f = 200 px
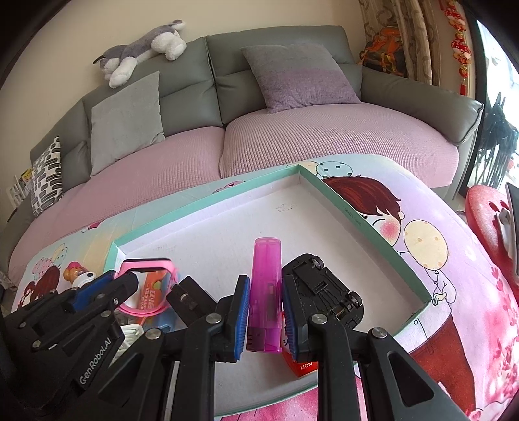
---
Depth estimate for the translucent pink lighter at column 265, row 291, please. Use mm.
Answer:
117 millimeters or so.
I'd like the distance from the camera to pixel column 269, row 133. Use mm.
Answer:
466 millimeters from the camera.
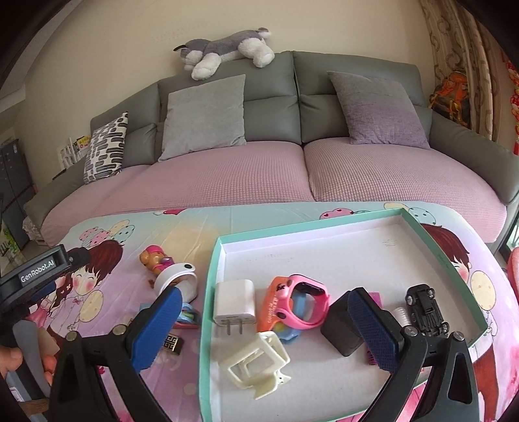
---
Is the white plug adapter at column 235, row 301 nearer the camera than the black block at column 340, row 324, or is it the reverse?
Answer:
Looks like the black block.
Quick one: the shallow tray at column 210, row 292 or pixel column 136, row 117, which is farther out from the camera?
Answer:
That's pixel column 136, row 117.
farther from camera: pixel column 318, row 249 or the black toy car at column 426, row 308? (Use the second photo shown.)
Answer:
Pixel column 318, row 249 lies farther out.
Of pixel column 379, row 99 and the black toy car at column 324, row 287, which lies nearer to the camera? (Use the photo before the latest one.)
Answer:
It's the black toy car at column 324, row 287.
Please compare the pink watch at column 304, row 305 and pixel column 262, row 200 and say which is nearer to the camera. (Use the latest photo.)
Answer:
The pink watch at column 304, row 305, by the look of it.
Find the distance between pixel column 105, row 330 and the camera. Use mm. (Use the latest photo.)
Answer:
It's about 185 millimeters away.
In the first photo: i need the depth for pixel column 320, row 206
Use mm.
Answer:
Close to 238 millimeters.
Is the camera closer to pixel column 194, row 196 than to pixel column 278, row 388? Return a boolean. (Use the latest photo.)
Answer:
false
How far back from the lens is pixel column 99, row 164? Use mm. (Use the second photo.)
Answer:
Estimated at 808 millimeters.
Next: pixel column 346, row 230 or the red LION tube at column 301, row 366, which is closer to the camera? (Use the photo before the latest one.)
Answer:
The nearer one is the red LION tube at column 301, row 366.
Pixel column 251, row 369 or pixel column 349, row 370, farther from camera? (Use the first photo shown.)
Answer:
Pixel column 251, row 369 is further.
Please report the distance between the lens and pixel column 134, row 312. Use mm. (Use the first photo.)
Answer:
It's roughly 141 millimeters from the lens.
